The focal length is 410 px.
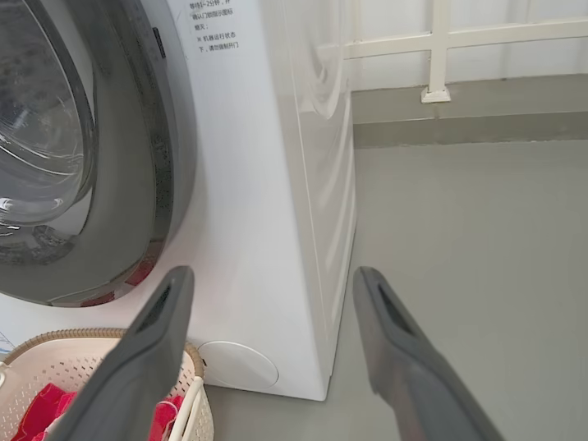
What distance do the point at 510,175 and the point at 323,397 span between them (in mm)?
726

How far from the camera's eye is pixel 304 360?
0.487m

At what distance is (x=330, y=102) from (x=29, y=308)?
51.5cm

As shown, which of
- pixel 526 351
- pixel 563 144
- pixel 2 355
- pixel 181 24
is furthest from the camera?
pixel 563 144

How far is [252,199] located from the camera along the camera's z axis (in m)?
0.356

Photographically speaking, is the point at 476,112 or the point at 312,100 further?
the point at 476,112

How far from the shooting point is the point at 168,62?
269mm

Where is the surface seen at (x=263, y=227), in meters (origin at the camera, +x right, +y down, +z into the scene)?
(-0.029, 0.008, 0.373)

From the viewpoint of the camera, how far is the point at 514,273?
714 mm

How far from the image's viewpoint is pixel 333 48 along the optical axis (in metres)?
0.532

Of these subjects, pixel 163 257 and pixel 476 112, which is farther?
pixel 476 112

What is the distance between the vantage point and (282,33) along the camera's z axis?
308 millimetres

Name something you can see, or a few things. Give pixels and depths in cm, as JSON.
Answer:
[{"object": "white railing", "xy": [442, 33], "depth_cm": 106.7}]

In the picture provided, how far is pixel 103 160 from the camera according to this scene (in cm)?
31.4

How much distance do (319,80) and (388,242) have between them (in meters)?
0.462

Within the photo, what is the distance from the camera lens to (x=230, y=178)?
347 millimetres

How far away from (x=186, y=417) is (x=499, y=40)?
1152mm

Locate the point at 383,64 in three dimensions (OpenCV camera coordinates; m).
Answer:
(0.263, -0.458, 1.190)
